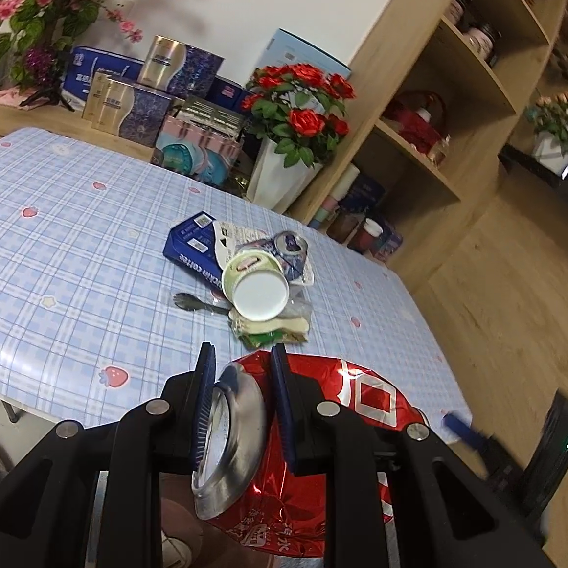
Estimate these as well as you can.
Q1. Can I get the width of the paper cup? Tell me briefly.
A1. Approximately 77 millimetres.

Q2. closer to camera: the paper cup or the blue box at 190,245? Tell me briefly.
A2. Looks like the paper cup.

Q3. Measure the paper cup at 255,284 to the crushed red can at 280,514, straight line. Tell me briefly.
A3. That's roughly 303 millimetres.

